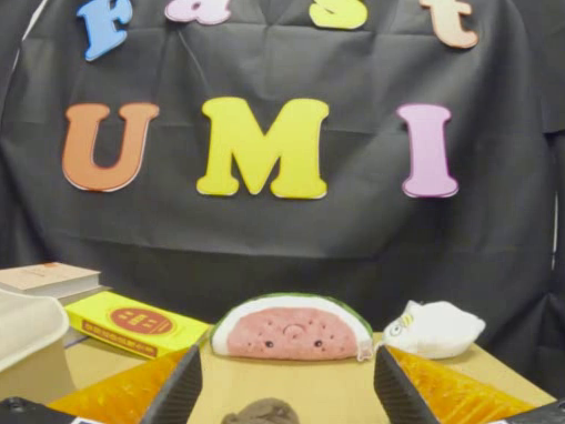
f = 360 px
[request] How distant is the point at (32, 80) from the point at (145, 313)? Answer in millimetres. No need to be exact. Answer in a sentence.
[reply] The estimated distance from the point at (32, 80) to the point at (145, 313) is 992 mm.
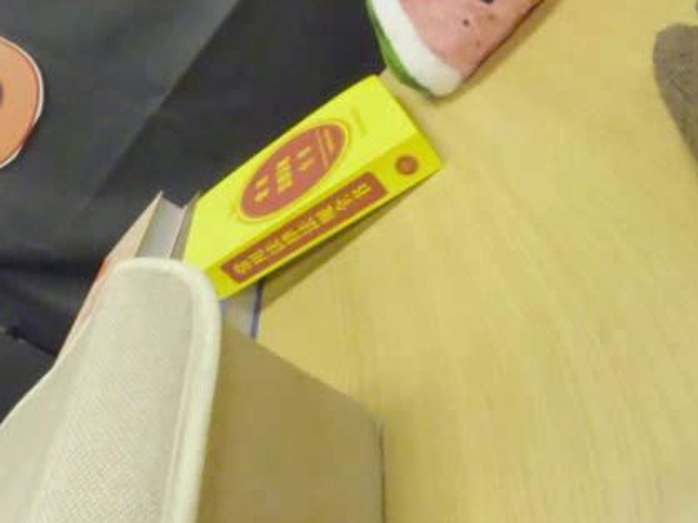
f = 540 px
[request] How distant is the yellow box seen at (315, 184) from the point at (393, 239)? Answer in millimetres. No need to be exact. Answer in a sentence.
[reply] The estimated distance from the yellow box seen at (315, 184) to the point at (393, 239) is 88 mm.
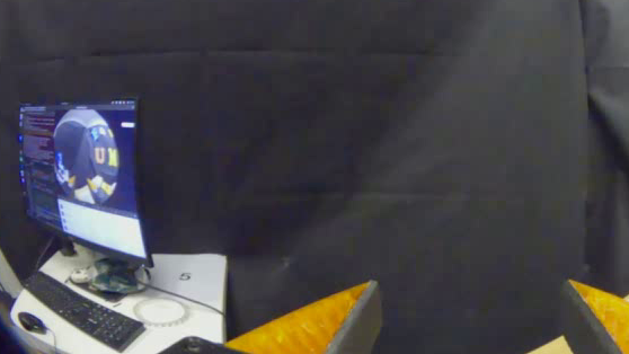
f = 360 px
[request] How distant is the point at (513, 236) from the point at (302, 232)? Answer in millimetres. No need to be exact. Answer in a sentence.
[reply] The estimated distance from the point at (513, 236) to the point at (302, 232) is 534 mm.
